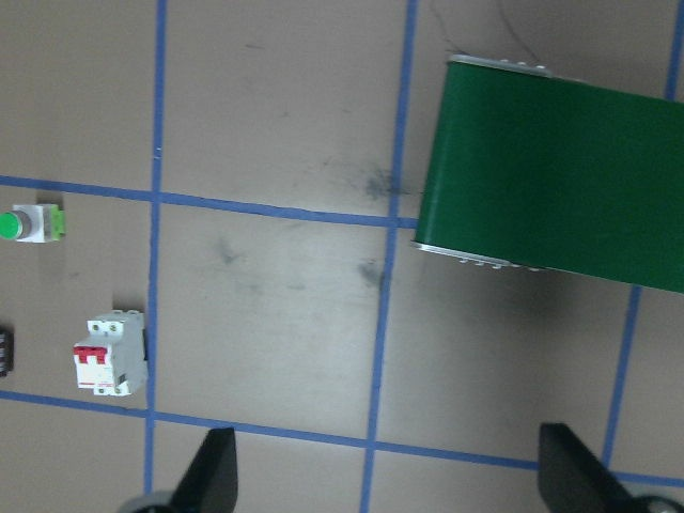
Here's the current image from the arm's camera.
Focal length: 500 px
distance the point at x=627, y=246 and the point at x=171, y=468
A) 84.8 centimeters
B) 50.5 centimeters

B

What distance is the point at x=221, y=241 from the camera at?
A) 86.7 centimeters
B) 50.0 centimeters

B

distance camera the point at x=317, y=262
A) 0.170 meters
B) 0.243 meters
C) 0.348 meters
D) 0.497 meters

D

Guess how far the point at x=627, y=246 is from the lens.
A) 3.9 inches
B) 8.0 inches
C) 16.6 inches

C

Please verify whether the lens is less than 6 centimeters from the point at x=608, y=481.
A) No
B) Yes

A

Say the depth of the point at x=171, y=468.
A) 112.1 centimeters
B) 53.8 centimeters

B

